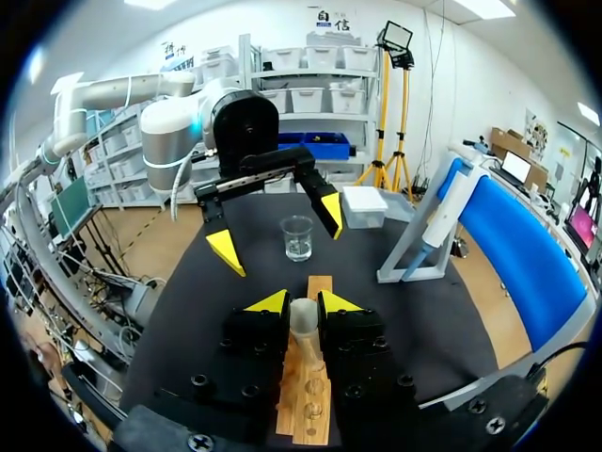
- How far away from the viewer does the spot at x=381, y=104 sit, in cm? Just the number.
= 137.2
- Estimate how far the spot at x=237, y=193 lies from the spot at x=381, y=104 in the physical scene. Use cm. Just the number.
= 166.3
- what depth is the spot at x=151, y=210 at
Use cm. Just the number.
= 218.8
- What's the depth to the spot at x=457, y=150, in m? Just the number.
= 1.635
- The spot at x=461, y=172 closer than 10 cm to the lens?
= No
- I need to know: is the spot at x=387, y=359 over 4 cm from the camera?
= Yes
